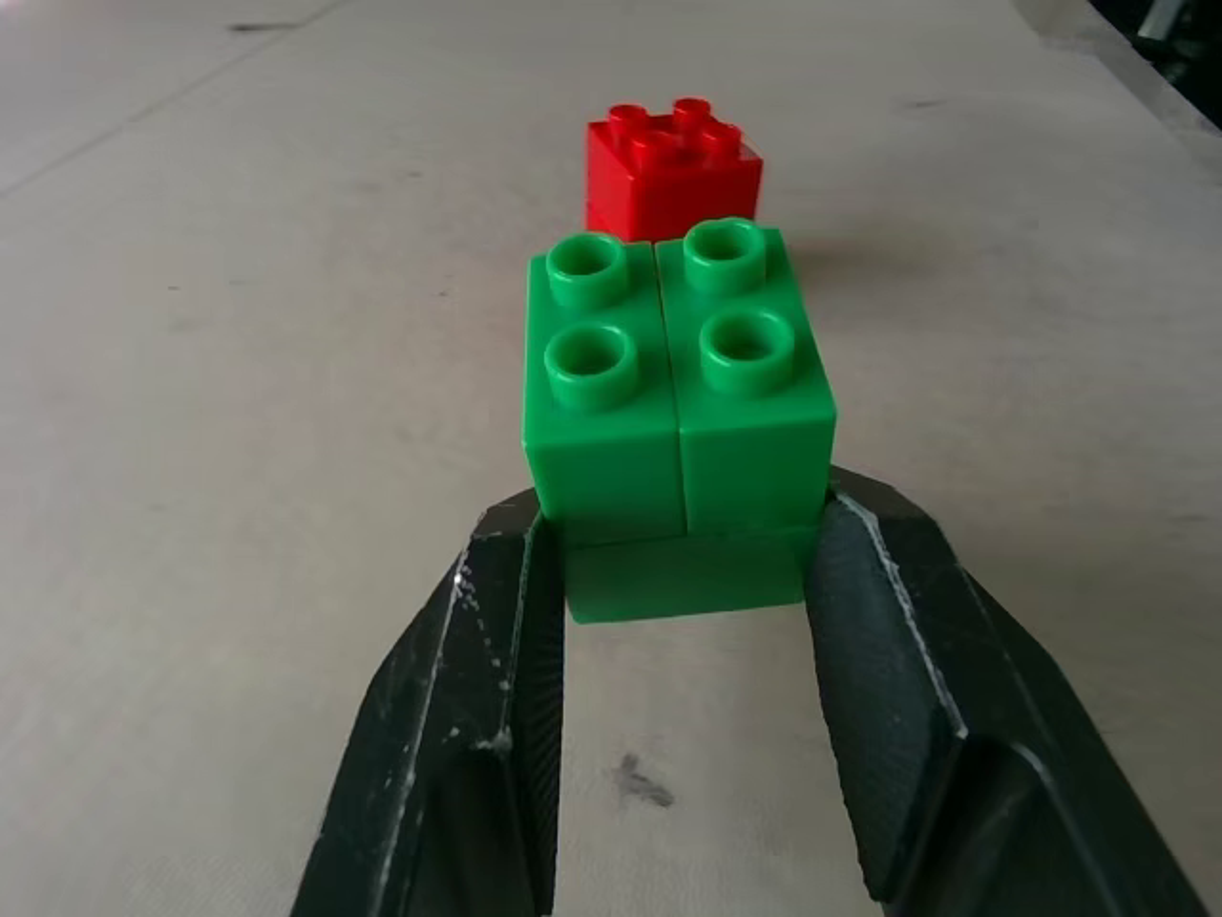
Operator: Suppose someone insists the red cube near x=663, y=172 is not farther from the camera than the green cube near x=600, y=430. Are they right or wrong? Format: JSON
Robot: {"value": "wrong"}
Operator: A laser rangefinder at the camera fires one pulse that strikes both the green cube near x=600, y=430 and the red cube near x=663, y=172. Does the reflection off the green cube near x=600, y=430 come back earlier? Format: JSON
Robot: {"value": "yes"}
